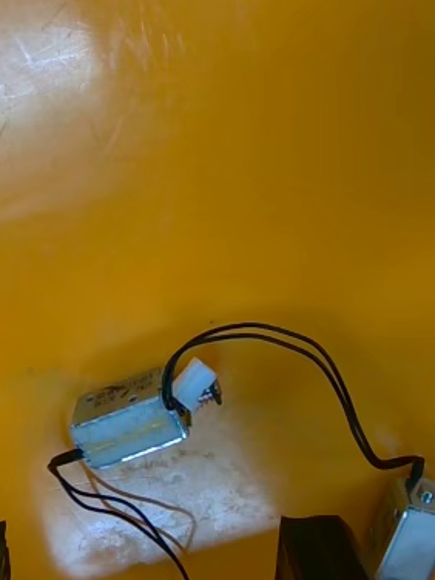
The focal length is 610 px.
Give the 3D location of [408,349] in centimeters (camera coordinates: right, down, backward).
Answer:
(3.7, 1.1, -12.3)

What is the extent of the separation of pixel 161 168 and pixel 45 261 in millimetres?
29

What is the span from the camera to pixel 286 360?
0.405ft

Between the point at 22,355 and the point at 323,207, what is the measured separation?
0.217 feet

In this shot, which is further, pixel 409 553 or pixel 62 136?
pixel 409 553

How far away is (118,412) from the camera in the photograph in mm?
120

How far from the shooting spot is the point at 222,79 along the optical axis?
104mm

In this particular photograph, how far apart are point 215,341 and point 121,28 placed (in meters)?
0.06

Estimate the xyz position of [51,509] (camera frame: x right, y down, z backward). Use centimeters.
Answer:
(-3.7, 4.9, -13.5)

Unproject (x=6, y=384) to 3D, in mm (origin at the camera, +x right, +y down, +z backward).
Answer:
(-44, 20, -124)

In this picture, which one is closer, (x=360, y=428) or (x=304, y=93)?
(x=304, y=93)

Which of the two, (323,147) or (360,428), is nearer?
(323,147)

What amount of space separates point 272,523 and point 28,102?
0.10m

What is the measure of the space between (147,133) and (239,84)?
18 millimetres

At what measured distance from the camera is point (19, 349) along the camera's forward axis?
0.12 metres

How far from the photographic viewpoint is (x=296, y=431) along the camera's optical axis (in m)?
0.13

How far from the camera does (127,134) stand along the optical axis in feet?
0.35

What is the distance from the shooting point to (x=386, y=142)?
10.9cm

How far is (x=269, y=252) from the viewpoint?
0.12m

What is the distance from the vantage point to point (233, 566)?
0.464 feet
